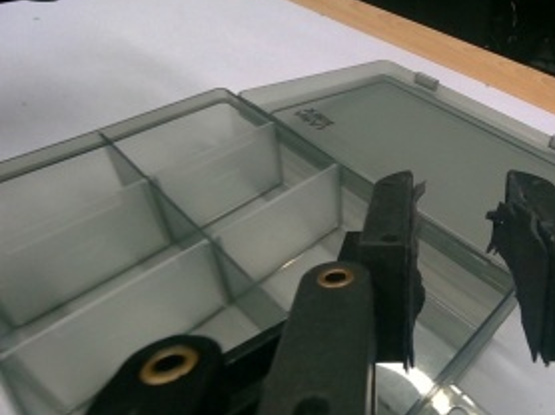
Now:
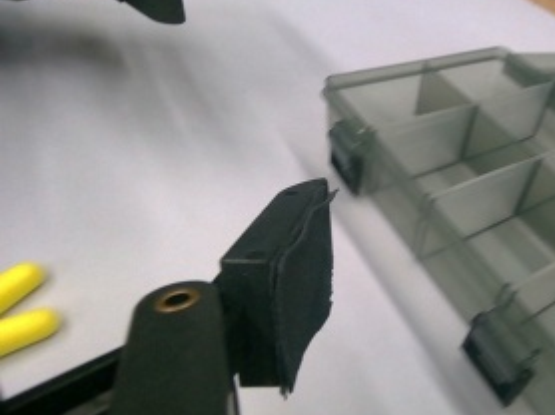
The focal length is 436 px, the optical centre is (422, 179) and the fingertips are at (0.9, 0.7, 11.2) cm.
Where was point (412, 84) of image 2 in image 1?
[100, 159]
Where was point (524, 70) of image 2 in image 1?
[250, 111]
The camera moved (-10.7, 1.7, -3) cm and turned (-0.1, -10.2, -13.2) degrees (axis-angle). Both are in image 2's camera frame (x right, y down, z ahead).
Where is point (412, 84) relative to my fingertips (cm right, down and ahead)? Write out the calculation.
Match in image 1: (100, 159)
Lens distortion: small
Corrected for the turn = (100, 159) rotated by (0.1, 10.2, 13.2) degrees = (218, 103)
Parallax in x = 218 − 412 = -194 px
Pixels from centre = 218 − 422 = -204 px
Depth = (focal length × move right − pixels from centre × move ahead) ÷ parallax = (436 × (-10.7) − (-204) × (-3)) ÷ (-194) = (-4665.2 − 612) ÷ (-194) = -5277.2 ÷ (-194) = 27.2 cm
Right of the camera = (x − centre x) × depth ÷ focal length = (412 − 422) × 27.2 ÷ 436 = -0.6 cm
Down from the camera = (y − centre y) × depth ÷ focal length = (84 − 179) × 27.2 ÷ 436 = -5.9 cm
From the fingertips = (right, down, depth) − fingertips = (-0.6, -5.9, 27.2) − (0.9, 0.7, 11.2) = (-1.5, -6.6, 16.0) cm
Between the fingers? no
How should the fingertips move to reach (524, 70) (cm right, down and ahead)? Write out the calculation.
Match in image 1: (250, 111)
Lens distortion: small
Corrected for the turn = (250, 111) rotated by (0.1, 10.2, 13.2) degrees = (353, 86)
Parallax in x = 353 − 524 = -171 px
Pixels from centre = 353 − 422 = -69 px
Depth = (focal length × move right − pixels from centre × move ahead) ÷ parallax = (436 × (-10.7) − (-69) × (-3)) ÷ (-171) = (-4665.2 − 207) ÷ (-171) = -4872.2 ÷ (-171) = 28.5 cm
Right of the camera = (x − centre x) × depth ÷ focal length = (524 − 422) × 28.5 ÷ 436 = 6.7 cm
Down from the camera = (y − centre y) × depth ÷ focal length = (70 − 179) × 28.5 ÷ 436 = -7.1 cm
From the fingertips = (right, down, depth) − fingertips = (6.7, -7.1, 28.5) − (0.9, 0.7, 11.2) = (5.8, -7.8, 17.3) cm
Between the fingers? no
